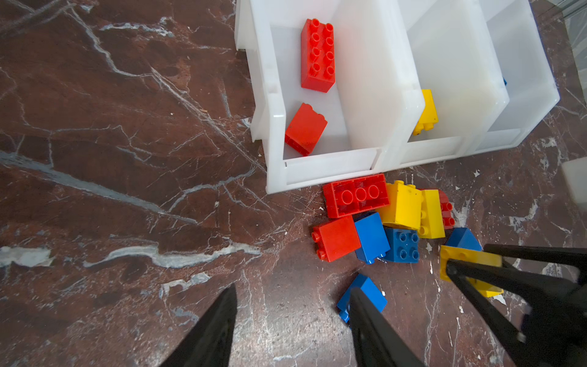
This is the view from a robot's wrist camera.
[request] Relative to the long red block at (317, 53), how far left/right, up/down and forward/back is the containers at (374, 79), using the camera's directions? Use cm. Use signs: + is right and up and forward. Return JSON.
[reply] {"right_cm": 5.0, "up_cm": -3.7, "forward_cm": -2.5}
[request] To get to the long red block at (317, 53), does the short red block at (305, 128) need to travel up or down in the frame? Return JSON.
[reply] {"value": "up"}
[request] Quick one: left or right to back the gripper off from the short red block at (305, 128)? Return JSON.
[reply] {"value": "left"}
